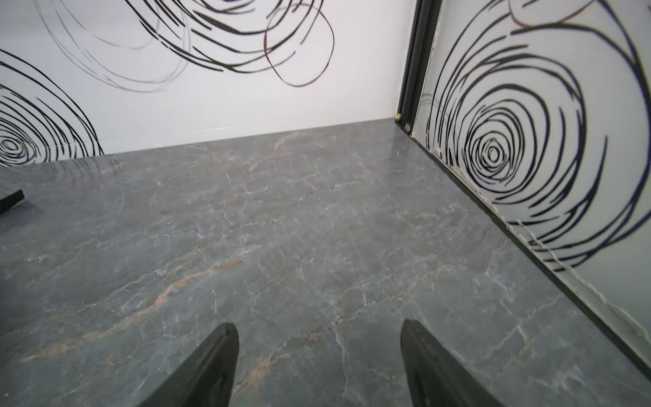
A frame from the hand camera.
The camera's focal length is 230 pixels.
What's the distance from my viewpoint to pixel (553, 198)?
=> The range from the camera to pixel (553, 198) is 24.6 cm.
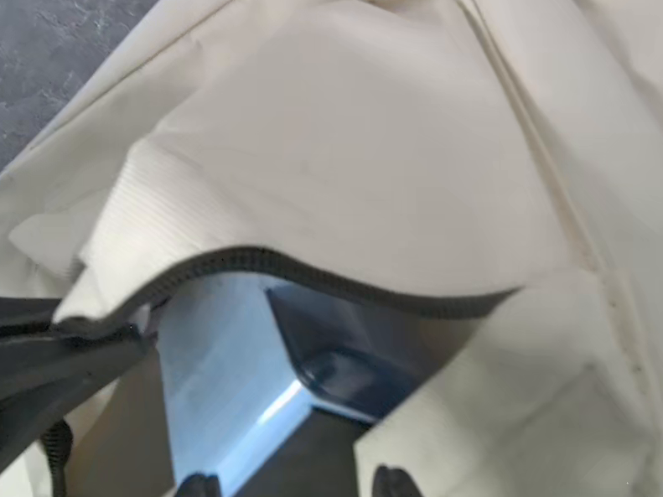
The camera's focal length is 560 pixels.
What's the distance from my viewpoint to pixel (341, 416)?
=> The range from the camera to pixel (341, 416) is 13.8 cm.
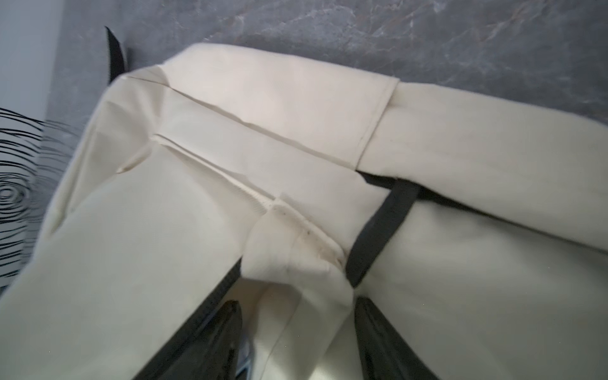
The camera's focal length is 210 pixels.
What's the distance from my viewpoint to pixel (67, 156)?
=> The range from the camera to pixel (67, 156) is 33.8 cm.
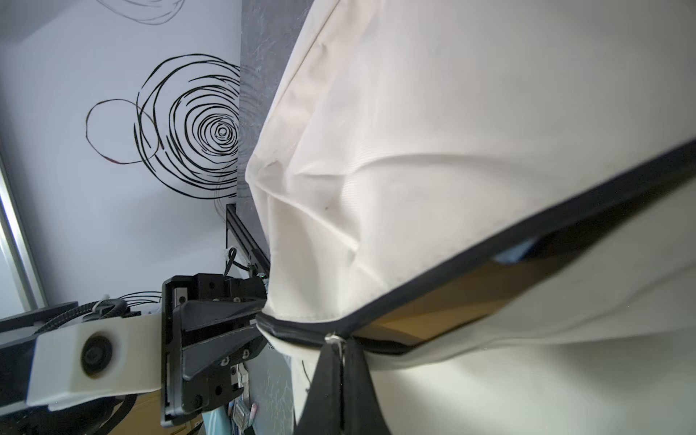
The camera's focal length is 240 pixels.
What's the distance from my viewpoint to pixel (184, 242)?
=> The range from the camera to pixel (184, 242) is 65.4 cm.
